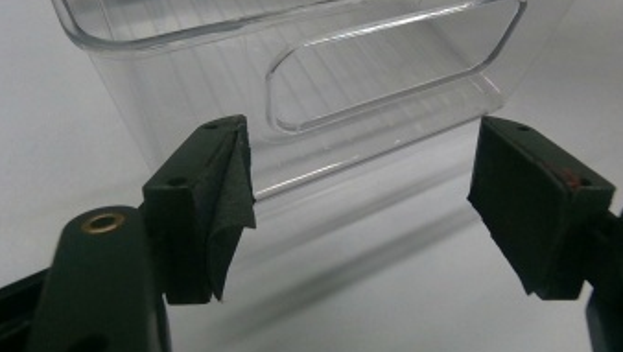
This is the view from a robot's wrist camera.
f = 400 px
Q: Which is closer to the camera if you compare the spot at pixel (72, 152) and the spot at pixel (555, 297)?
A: spot at pixel (555, 297)
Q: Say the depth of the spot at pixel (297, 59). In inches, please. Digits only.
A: 7.3
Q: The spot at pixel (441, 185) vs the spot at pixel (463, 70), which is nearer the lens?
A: spot at pixel (441, 185)
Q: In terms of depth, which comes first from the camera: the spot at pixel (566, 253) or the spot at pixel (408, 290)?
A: spot at pixel (566, 253)
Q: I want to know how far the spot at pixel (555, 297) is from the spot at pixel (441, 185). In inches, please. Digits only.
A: 3.2
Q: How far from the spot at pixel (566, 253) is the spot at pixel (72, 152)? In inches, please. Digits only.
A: 6.3
